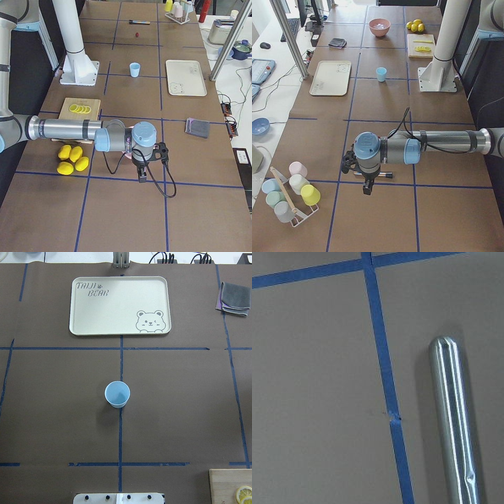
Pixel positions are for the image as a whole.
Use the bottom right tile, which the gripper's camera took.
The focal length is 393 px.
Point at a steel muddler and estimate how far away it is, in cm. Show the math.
Position in the image: (461, 467)
Edge pixels: (444, 464), (476, 461)
Size in the image = √((476 − 444)² + (464 − 461)²) = 32 px
True size ≈ 2.7 cm
Distance = focal length × true size / size in the image = 393 × 2.7 / 32 = 33.2 cm
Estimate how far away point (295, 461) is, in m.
0.347
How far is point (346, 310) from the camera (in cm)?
34.3
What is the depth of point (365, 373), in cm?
34.4
